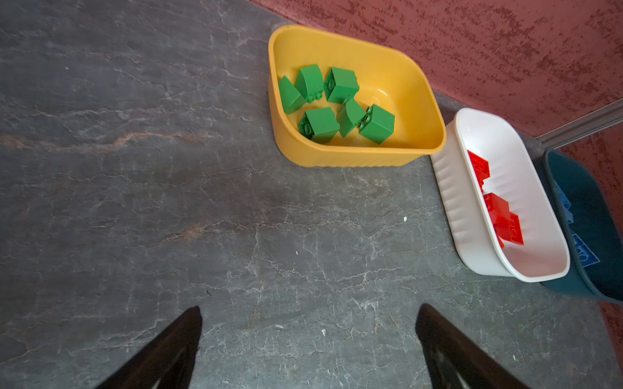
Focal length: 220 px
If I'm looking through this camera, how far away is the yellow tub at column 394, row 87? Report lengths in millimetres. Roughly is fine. 366
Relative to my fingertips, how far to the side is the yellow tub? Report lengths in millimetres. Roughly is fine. right: 148
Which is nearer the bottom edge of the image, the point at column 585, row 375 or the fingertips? the point at column 585, row 375
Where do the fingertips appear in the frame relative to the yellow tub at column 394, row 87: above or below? below
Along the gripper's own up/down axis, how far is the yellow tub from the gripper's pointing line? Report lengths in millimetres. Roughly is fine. up: 72
